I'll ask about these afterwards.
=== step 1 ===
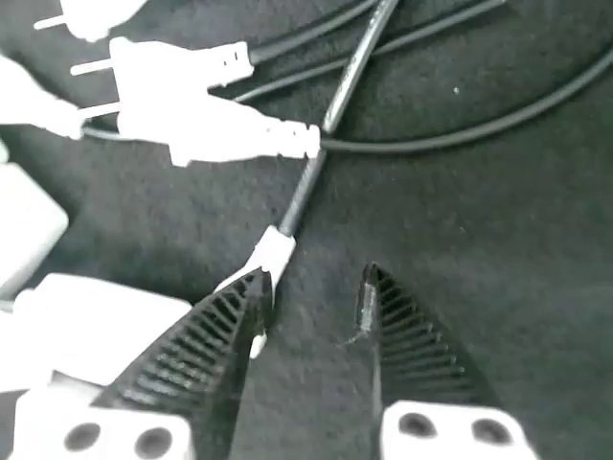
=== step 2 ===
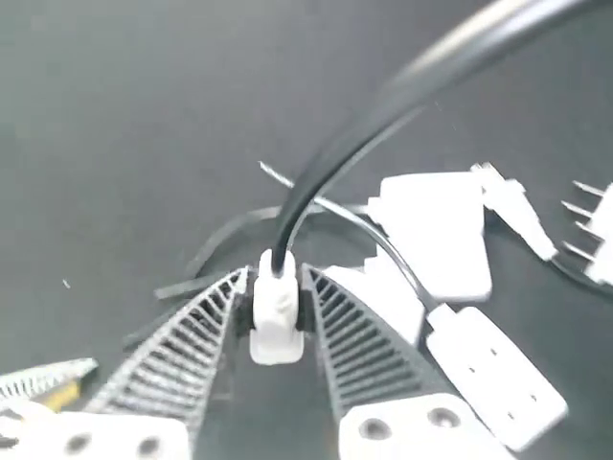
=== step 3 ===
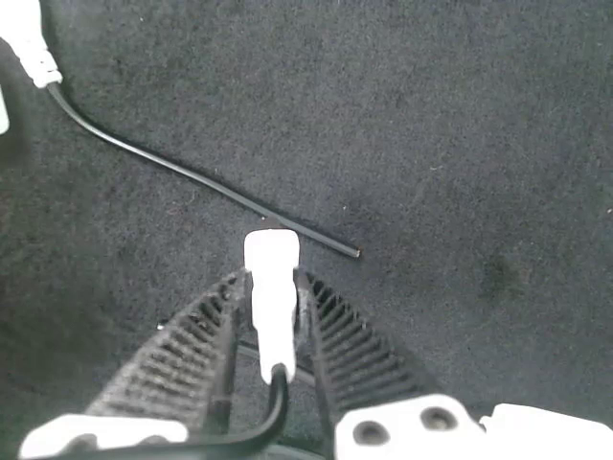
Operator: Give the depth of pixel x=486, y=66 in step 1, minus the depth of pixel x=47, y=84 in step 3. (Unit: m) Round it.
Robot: -0.04 m
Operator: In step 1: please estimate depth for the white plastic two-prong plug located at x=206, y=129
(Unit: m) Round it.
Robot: roughly 0.12 m
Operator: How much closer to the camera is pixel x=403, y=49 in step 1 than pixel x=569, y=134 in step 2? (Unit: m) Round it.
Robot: 0.11 m
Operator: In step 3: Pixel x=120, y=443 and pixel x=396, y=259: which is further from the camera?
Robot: pixel x=396, y=259
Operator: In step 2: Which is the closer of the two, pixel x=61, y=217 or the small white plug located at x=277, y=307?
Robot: the small white plug located at x=277, y=307
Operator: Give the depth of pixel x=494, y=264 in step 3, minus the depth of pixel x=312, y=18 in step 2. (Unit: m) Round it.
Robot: -0.17 m
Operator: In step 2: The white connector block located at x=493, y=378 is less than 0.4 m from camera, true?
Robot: yes
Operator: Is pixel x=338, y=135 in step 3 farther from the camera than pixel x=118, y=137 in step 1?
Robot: yes
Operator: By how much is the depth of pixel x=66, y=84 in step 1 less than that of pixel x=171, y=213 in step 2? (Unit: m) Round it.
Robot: 0.17 m
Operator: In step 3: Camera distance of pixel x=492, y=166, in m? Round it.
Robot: roughly 0.17 m
